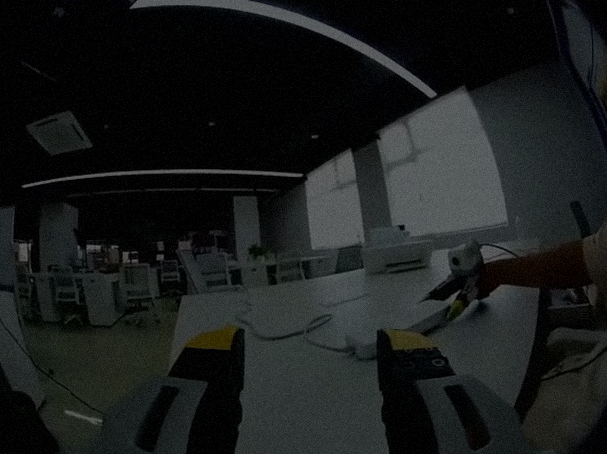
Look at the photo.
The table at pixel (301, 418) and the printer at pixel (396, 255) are 1.16 m apart.
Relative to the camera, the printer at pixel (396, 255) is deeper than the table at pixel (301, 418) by 1.03 m.
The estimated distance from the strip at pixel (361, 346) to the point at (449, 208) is 2.72 m.
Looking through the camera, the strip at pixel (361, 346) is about 0.30 m away.
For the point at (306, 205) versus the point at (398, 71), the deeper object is the point at (306, 205).
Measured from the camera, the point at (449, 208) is 2.35 m away.
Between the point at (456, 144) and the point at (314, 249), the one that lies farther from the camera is the point at (314, 249).
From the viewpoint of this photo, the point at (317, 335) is 0.44 m away.
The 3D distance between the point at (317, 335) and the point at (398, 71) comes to 2.37 m.
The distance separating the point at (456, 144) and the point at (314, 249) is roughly 3.63 m.
